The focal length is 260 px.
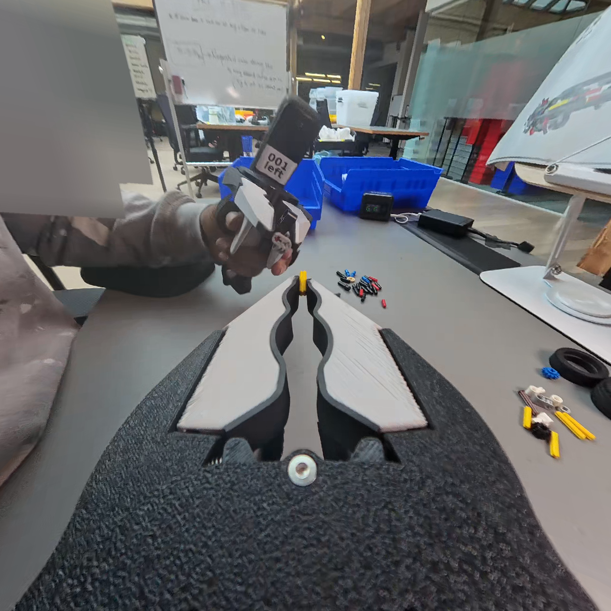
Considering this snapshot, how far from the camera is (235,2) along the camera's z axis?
5.748 feet

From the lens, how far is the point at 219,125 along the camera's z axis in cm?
233.9

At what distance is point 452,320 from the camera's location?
0.34m

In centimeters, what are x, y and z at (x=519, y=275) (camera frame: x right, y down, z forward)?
(36.2, -5.0, 43.3)

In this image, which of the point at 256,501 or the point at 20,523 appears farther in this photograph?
the point at 20,523

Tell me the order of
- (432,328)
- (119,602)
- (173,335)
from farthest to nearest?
(432,328) → (173,335) → (119,602)

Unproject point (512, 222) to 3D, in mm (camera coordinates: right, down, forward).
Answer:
(2300, -921, 2848)

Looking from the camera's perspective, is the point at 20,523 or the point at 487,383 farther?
the point at 487,383

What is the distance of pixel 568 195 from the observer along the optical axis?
11.907 feet

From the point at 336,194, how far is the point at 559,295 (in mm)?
511

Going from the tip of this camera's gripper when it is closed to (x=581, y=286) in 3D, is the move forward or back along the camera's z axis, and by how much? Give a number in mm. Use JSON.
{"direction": "forward", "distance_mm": 253}

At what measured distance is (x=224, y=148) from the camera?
3.04 metres

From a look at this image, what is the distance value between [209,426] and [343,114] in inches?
198.56

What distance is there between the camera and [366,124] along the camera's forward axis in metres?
4.11

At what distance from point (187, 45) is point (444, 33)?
16.771ft

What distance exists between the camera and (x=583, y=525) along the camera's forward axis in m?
0.17

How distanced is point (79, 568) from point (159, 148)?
633.9 cm

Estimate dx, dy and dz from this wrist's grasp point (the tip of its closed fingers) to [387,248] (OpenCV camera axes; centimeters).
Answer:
(16.4, -10.0, 36.0)

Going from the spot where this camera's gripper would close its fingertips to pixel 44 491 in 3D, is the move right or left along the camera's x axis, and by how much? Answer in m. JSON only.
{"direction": "left", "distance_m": 0.175}

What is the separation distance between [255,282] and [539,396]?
0.35 meters

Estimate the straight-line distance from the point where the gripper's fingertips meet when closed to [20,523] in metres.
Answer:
0.23

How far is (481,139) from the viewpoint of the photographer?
169.49 inches

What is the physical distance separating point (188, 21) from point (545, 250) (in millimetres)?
3271

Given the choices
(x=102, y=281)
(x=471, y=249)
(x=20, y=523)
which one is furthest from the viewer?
(x=471, y=249)

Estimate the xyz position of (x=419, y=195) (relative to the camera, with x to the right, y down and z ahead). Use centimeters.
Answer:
(31.9, -30.9, 71.9)

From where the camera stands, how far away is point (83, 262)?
336mm

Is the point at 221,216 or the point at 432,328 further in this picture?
the point at 432,328
